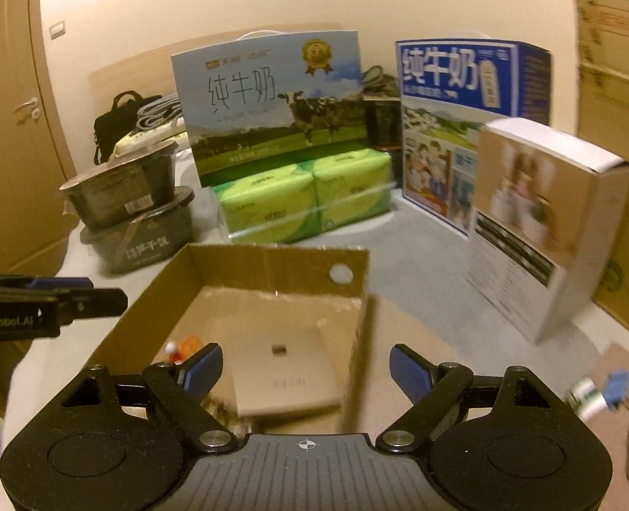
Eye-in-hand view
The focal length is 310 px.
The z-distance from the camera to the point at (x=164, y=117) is 891 mm.
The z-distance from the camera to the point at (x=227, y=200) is 374 mm.
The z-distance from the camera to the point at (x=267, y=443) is 54 mm.
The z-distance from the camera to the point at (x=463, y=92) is 320 mm.
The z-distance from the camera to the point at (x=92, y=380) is 67 mm.
